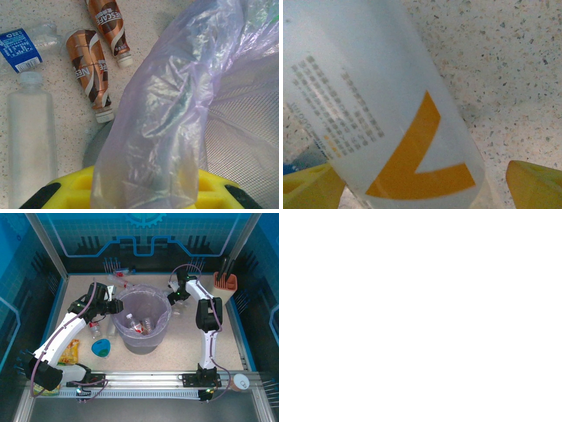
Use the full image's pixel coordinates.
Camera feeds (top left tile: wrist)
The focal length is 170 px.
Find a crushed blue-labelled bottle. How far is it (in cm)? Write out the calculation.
Pixel: (22, 41)
Endpoints: (24, 29), (33, 66)
Span in the image = sqrt((33 - 24)^2 + (66 - 29)^2) = 38 px
Physical span ≈ 5.4 cm
Distance = focal length * physical span / span in the image = 170 * 5.4 / 38 = 24.2 cm
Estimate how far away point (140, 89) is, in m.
0.066
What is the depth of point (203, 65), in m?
0.072
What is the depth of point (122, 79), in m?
0.365
